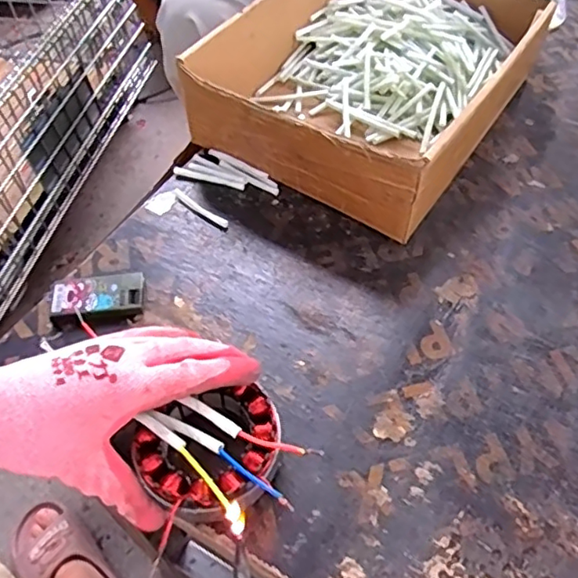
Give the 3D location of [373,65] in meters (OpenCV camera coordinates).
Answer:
(0.086, -0.226, 0.575)

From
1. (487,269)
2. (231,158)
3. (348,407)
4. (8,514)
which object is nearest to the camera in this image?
(348,407)

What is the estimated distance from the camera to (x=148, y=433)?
35.9cm

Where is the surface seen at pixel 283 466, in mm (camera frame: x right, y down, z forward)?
(-3, 112, 381)

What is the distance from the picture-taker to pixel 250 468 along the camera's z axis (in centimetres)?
34.6

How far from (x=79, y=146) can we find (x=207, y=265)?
81.4 centimetres

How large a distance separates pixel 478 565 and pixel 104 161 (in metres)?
1.263

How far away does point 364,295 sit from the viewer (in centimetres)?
46.1

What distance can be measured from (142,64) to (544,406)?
4.023 feet

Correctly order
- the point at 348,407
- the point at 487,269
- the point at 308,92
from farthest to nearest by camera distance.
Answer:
1. the point at 308,92
2. the point at 487,269
3. the point at 348,407

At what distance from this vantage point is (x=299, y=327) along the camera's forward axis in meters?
0.444

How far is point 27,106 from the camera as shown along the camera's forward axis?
100.0 centimetres

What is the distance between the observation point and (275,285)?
1.534 ft

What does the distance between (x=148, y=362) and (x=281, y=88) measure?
375 mm

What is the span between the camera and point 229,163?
0.537 metres

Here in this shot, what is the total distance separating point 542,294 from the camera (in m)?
0.462

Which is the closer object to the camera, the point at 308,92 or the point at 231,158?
the point at 231,158

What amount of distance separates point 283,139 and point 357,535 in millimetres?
302

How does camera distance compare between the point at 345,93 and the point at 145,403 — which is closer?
the point at 145,403

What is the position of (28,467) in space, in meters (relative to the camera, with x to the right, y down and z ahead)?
(-0.137, 0.093, 0.319)

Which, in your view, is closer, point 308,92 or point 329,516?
point 329,516

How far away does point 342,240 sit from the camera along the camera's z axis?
49.4 cm

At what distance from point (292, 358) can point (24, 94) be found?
81.4cm
